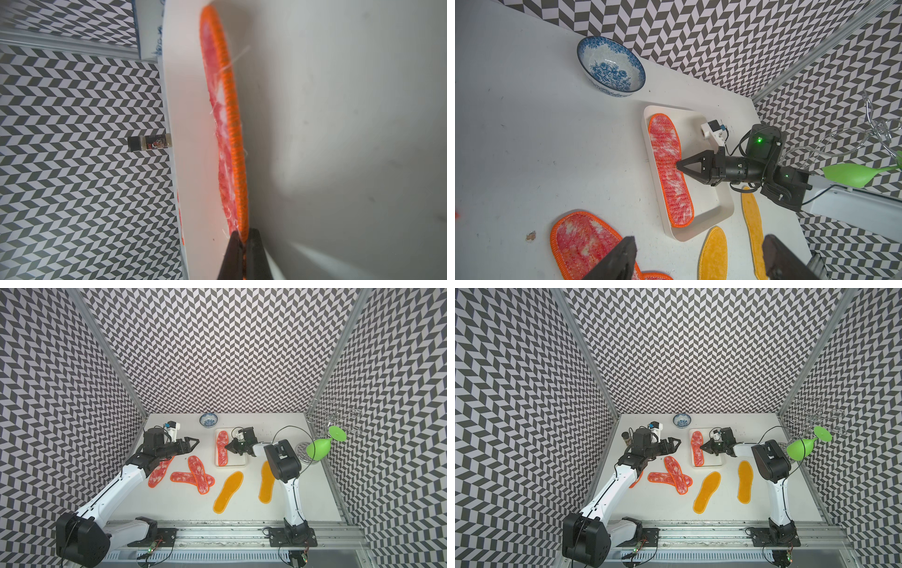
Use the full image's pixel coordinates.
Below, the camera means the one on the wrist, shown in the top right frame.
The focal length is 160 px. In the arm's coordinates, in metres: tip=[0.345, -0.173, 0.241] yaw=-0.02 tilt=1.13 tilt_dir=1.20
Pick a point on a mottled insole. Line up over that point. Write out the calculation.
Mottled insole: at (667, 169)
Spot straight below the gripper: (606, 245)
Error right in the picture ~ 0.090 m
Error up in the picture ~ 0.140 m
Picture right, in the arm's axes = (cos(yaw), sin(yaw)) = (cos(-0.02), sin(-0.02)) = (1.000, -0.020)
Picture up, in the arm's axes = (-sin(yaw), cos(yaw)) = (0.020, 1.000)
Move = error right * picture right + error up * picture up = 0.090 * (1.000, -0.020) + 0.140 * (0.020, 1.000) = (0.093, 0.138) m
Goal = tip + move = (0.345, -0.173) + (0.093, 0.138) = (0.438, -0.035) m
Distance to move = sqrt(0.093**2 + 0.138**2) = 0.166 m
Lined up before the move (within 0.02 m)? 0.166 >= 0.02, so no
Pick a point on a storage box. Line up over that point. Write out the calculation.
Storage box: at (726, 213)
Spot straight below the gripper: (606, 245)
Error right in the picture ~ 0.260 m
Error up in the picture ~ 0.070 m
Picture right, in the arm's axes = (cos(yaw), sin(yaw)) = (cos(-0.02), sin(-0.02)) = (1.000, -0.020)
Picture up, in the arm's axes = (-sin(yaw), cos(yaw)) = (0.020, 1.000)
Move = error right * picture right + error up * picture up = 0.260 * (1.000, -0.020) + 0.070 * (0.020, 1.000) = (0.261, 0.065) m
Goal = tip + move = (0.345, -0.173) + (0.261, 0.065) = (0.606, -0.108) m
Distance to move = sqrt(0.261**2 + 0.065**2) = 0.269 m
Lined up before the move (within 0.02 m)? 0.269 >= 0.02, so no
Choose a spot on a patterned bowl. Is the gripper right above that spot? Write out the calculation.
Patterned bowl: at (611, 66)
Spot straight below the gripper: (606, 245)
Error right in the picture ~ -0.082 m (measured parallel to the ground, though from here the point appears right of the landing spot)
Error up in the picture ~ 0.335 m
Picture right, in the arm's axes = (cos(yaw), sin(yaw)) = (cos(-0.02), sin(-0.02)) = (1.000, -0.020)
Picture up, in the arm's axes = (-sin(yaw), cos(yaw)) = (0.020, 1.000)
Move = error right * picture right + error up * picture up = -0.082 * (1.000, -0.020) + 0.335 * (0.020, 1.000) = (-0.075, 0.337) m
Goal = tip + move = (0.345, -0.173) + (-0.075, 0.337) = (0.270, 0.164) m
Distance to move = sqrt((-0.075)**2 + 0.337**2) = 0.345 m
Lined up (within 0.02 m)? 0.345 >= 0.02, so no
